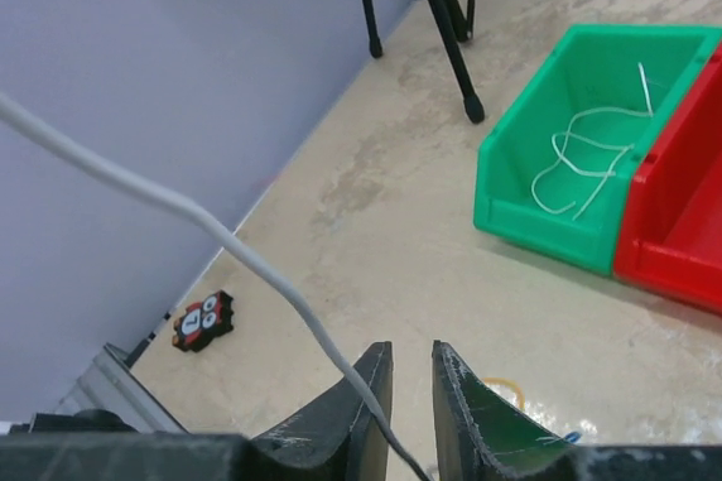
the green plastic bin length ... 186 millimetres
